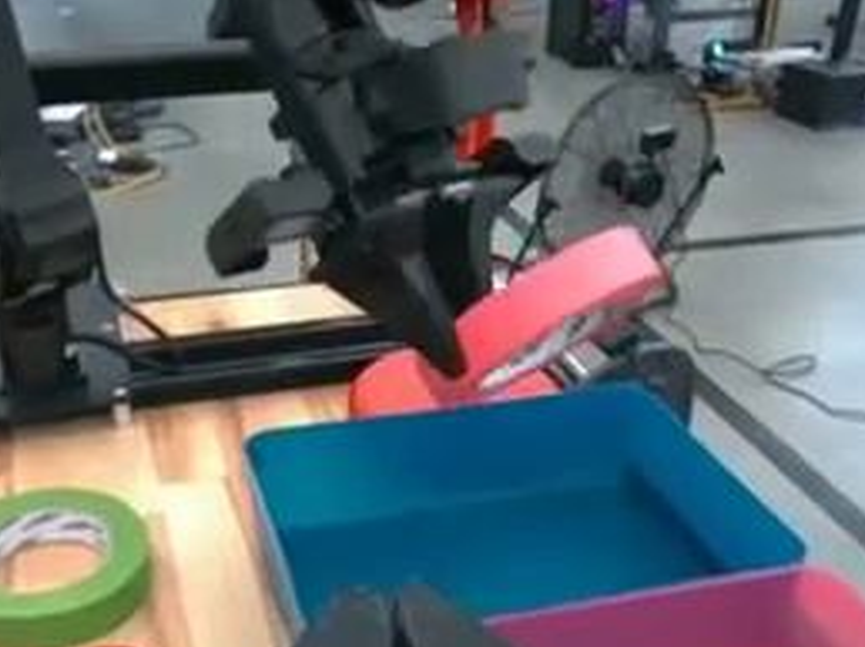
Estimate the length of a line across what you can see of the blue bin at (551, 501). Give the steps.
Actual size: about 26.4 cm
Edge pixels: (269, 538), (731, 477)
Apparent size = sqrt((731 - 269)^2 + (538 - 477)^2) = 466 px
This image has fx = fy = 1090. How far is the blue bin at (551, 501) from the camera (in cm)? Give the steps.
Distance = focal length * actual size / apparent size = 1090 * 26.4 / 466 = 61.8 cm
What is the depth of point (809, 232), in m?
3.207
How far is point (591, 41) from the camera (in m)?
4.672
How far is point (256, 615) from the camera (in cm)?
59.6
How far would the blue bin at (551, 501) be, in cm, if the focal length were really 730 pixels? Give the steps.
Distance = focal length * actual size / apparent size = 730 * 26.4 / 466 = 41.4 cm
